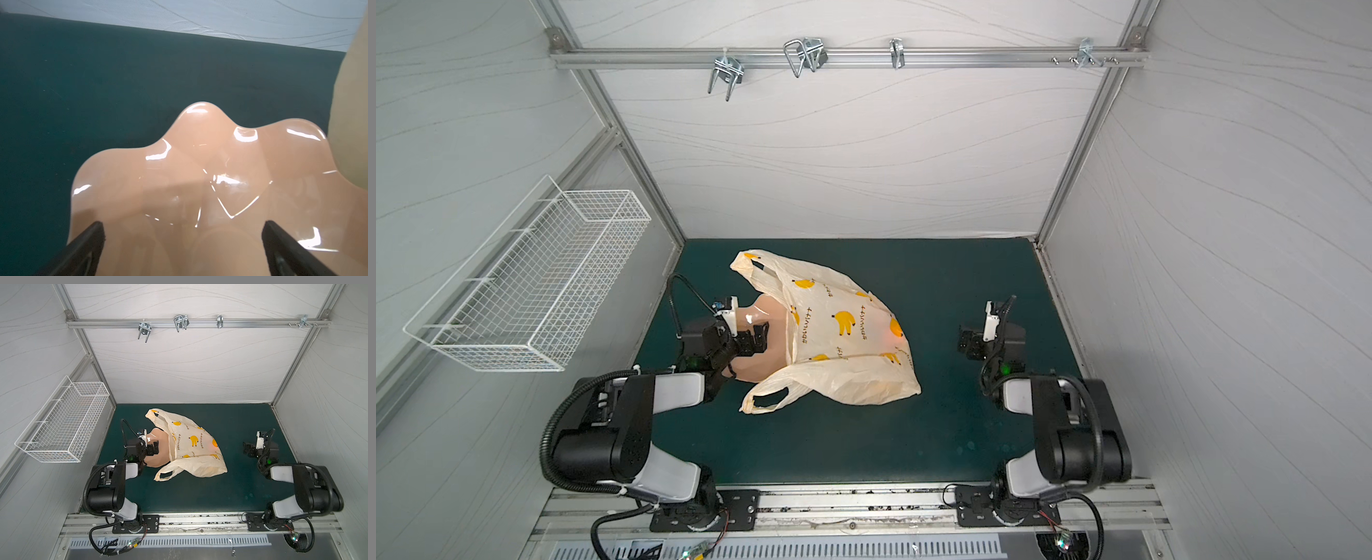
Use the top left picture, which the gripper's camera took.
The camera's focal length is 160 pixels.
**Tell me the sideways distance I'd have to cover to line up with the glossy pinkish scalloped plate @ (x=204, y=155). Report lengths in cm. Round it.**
Roughly 2 centimeters right.

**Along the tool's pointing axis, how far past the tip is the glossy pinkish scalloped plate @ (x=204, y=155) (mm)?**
Roughly 71 millimeters.

